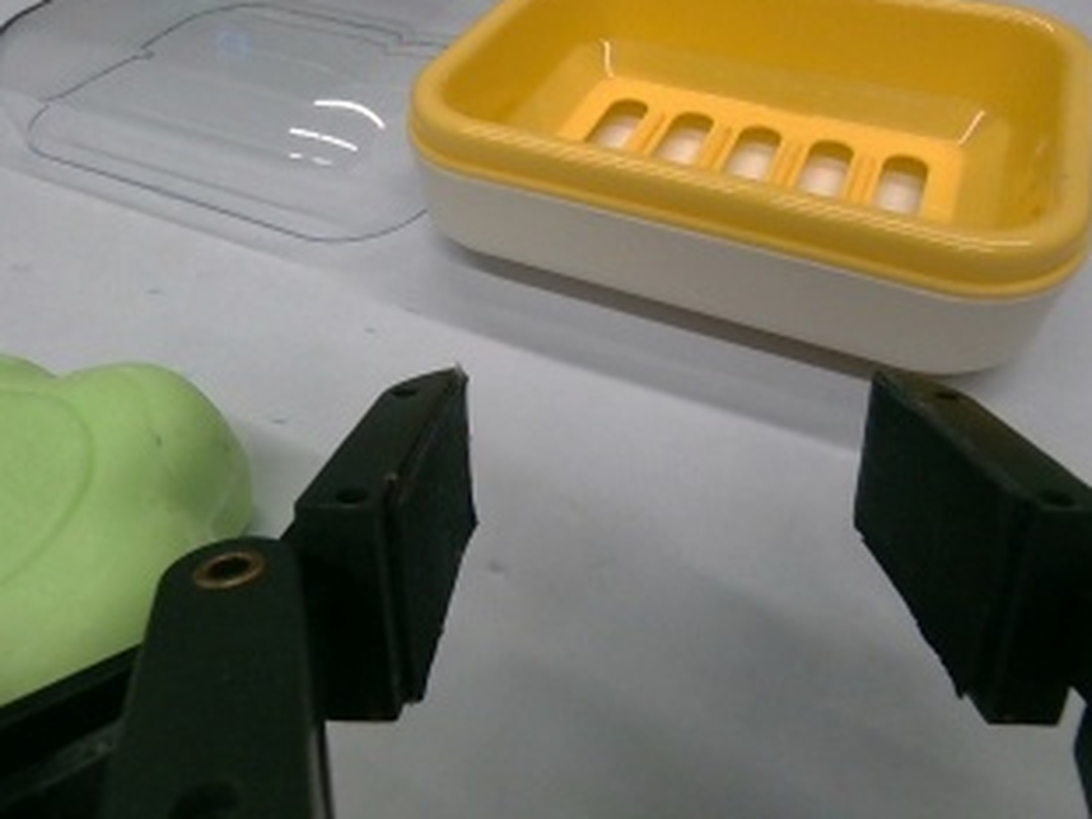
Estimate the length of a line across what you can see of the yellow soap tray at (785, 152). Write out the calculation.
Actual span ≈ 12.2 cm
Edges: (416, 103), (1090, 207)
Span in pixels = √((1090 - 416)² + (207 - 103)²) = 682 px
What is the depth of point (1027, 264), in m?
0.12
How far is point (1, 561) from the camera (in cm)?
8.9
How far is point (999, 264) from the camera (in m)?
0.12
